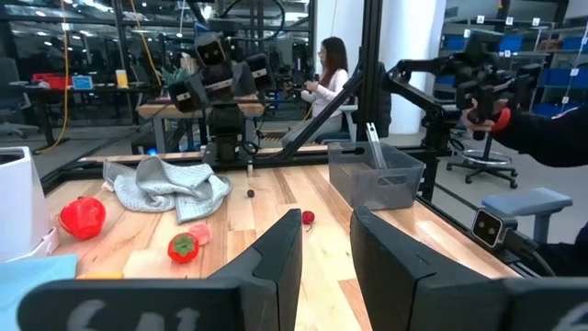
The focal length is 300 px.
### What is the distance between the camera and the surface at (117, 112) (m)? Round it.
about 4.22 m

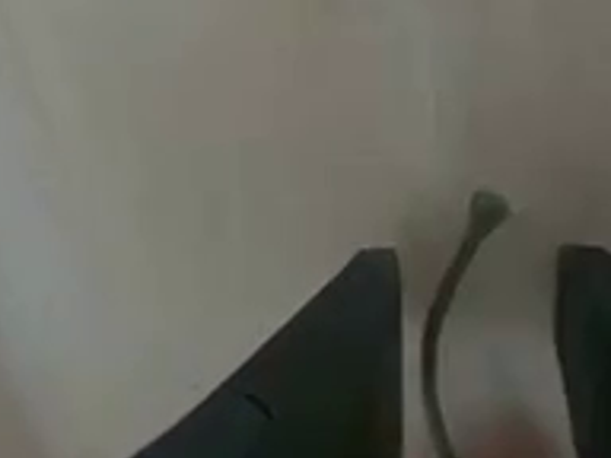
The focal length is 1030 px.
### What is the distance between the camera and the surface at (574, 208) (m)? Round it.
about 0.10 m

